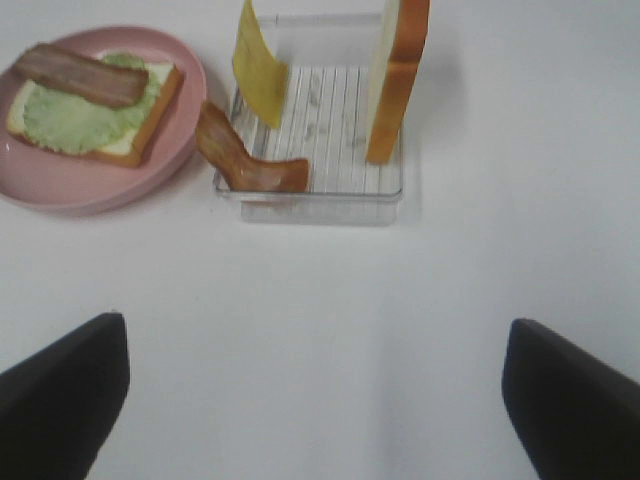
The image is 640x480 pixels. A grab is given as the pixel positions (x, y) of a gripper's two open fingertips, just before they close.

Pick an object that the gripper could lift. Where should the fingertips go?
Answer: [[197, 160], [315, 166]]

